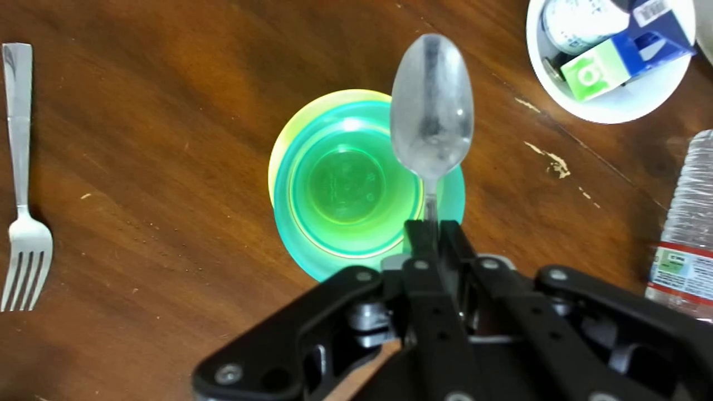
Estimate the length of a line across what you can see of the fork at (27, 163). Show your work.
Physical span ≈ 19.1 cm
Edge pixels: (26, 311), (28, 44)
Span in the image = √((28 − 26)² + (311 − 44)²) = 267 px
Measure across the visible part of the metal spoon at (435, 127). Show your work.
Physical span ≈ 3.6 cm
Edge pixels: (390, 127), (473, 127)
Span in the image = 473 − 390 = 83 px
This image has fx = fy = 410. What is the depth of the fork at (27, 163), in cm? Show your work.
Depth = focal length × physical span ÷ span in the image = 410 × 19.1 ÷ 267 = 29.3 cm
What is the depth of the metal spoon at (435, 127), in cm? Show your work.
Depth = focal length × physical span ÷ span in the image = 410 × 3.6 ÷ 83 = 17.8 cm
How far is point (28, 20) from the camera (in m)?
0.286
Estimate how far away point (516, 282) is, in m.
0.118
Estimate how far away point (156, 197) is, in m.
0.306
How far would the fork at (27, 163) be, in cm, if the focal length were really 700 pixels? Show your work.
Depth = focal length × physical span ÷ span in the image = 700 × 19.1 ÷ 267 = 50.1 cm
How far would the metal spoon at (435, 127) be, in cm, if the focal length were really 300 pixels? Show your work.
Depth = focal length × physical span ÷ span in the image = 300 × 3.6 ÷ 83 = 13.0 cm
